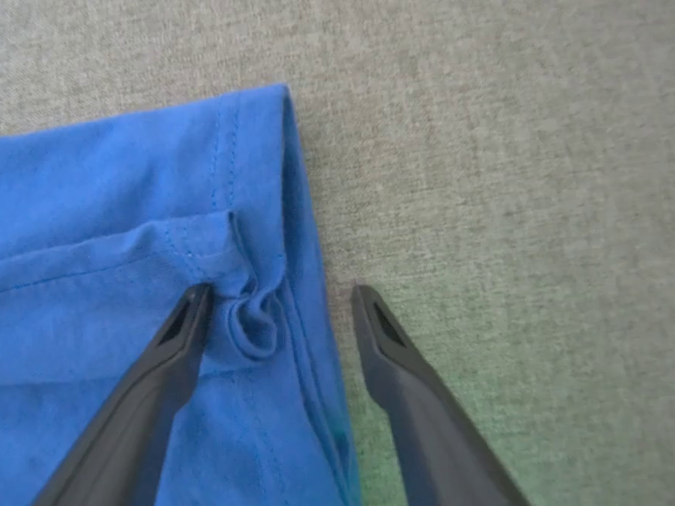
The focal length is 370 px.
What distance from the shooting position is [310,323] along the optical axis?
0.095 metres

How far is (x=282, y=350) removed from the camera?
0.092m

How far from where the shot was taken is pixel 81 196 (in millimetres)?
89

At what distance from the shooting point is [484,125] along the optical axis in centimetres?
10.9

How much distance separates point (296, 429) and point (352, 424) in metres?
0.017

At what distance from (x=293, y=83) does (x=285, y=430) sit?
0.314 feet

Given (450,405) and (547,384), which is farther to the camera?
(547,384)

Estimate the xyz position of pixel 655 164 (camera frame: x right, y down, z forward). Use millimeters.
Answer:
(88, -25, 112)

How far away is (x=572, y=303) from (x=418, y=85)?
73 millimetres

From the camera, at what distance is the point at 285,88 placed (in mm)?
93

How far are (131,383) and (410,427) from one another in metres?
0.053

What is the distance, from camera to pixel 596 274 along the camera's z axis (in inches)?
4.21

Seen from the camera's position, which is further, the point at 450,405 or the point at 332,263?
the point at 332,263

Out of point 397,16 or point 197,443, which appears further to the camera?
point 397,16

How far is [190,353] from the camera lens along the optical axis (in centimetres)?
7.7

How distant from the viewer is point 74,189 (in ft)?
0.296

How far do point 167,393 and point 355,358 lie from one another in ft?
0.162

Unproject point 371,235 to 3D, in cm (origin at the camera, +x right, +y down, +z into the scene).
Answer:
(0.9, -0.5, 10.4)

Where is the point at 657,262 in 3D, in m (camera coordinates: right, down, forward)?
(0.085, 0.003, 0.109)

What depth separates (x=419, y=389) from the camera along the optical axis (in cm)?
7.4

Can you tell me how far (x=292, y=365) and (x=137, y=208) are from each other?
57 millimetres
